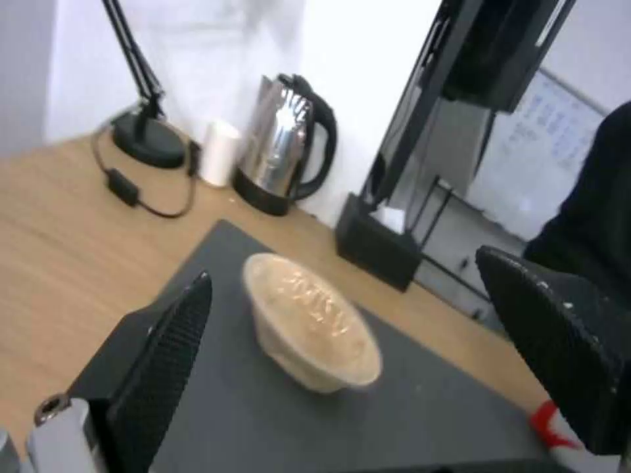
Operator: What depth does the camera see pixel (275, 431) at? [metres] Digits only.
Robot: 0.351
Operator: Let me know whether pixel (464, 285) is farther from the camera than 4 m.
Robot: no
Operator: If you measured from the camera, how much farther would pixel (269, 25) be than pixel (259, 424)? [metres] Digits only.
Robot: 0.406
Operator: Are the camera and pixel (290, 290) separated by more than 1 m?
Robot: no
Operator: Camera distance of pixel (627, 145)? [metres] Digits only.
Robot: 0.999
